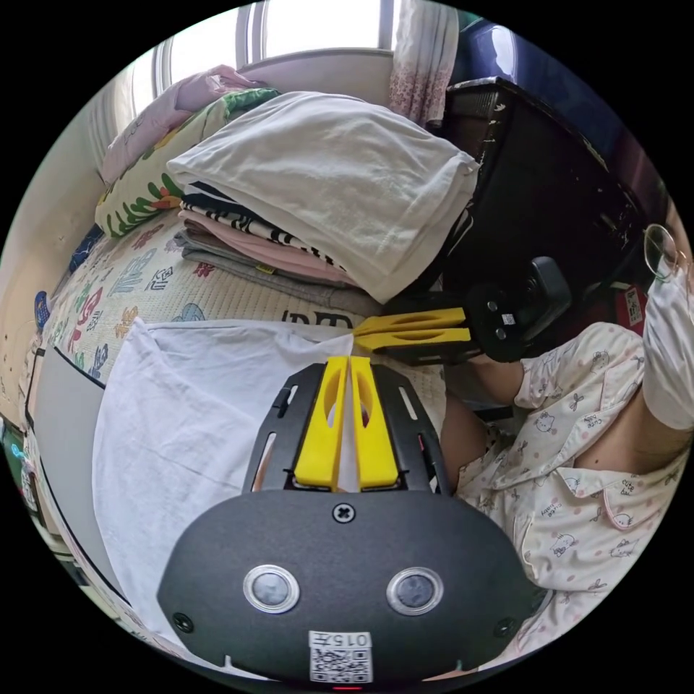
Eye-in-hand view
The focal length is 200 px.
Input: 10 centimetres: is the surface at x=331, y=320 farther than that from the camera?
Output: yes
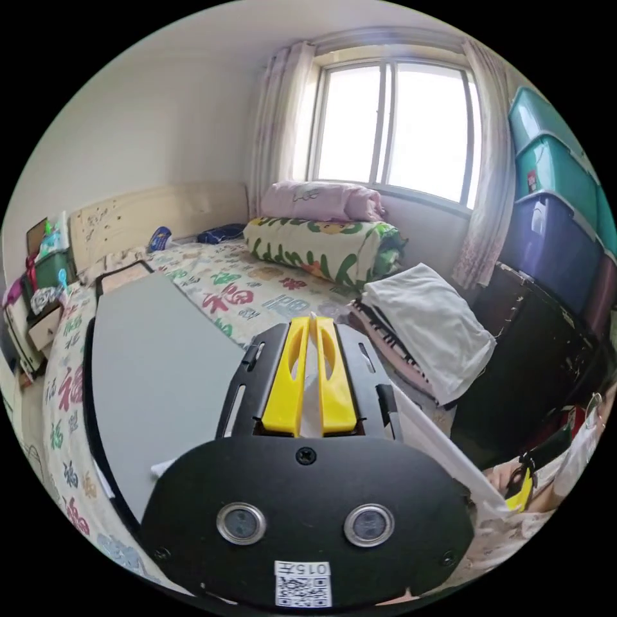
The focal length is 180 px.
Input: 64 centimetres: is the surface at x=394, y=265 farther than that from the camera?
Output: yes
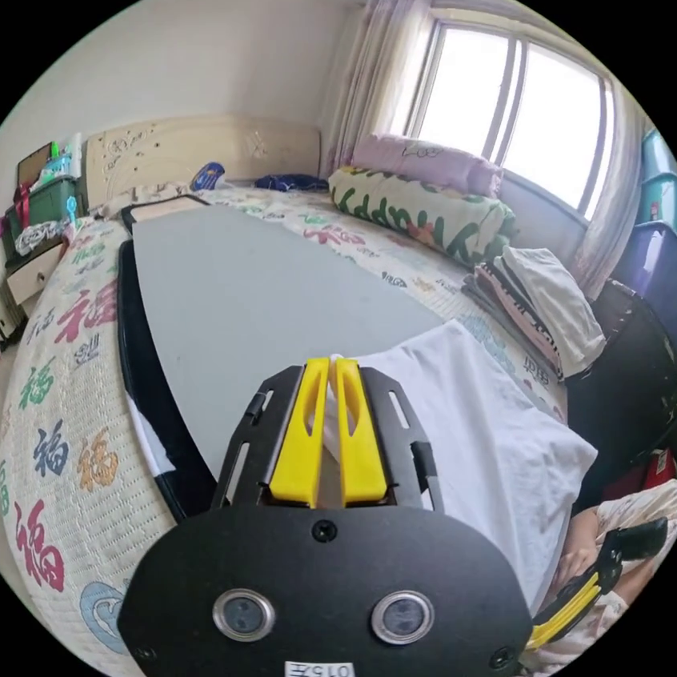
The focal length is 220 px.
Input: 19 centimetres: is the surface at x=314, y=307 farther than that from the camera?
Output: yes
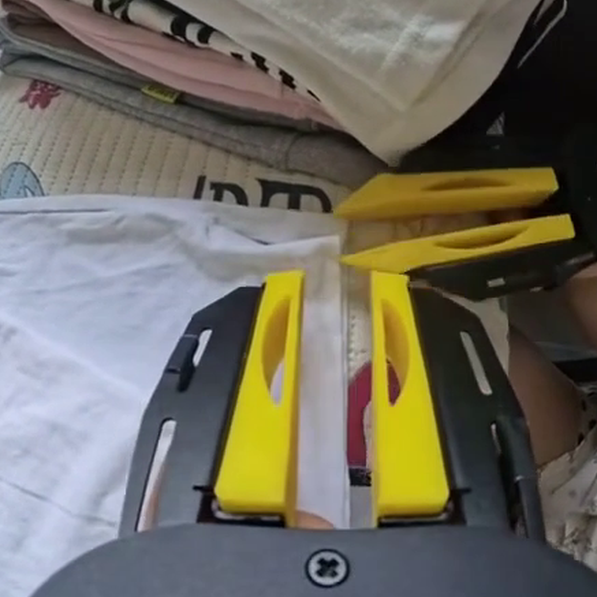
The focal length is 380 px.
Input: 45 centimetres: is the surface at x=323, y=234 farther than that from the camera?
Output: no
